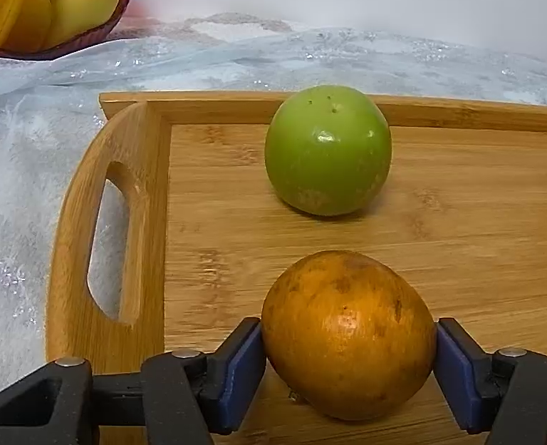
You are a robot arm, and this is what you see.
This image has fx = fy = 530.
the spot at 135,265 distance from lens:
205 millimeters
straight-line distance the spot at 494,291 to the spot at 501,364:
125 millimeters
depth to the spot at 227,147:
289 millimeters
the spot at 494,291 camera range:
216 millimeters
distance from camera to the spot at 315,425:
164 millimeters
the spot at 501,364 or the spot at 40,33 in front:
the spot at 501,364
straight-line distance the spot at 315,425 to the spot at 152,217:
117 millimeters
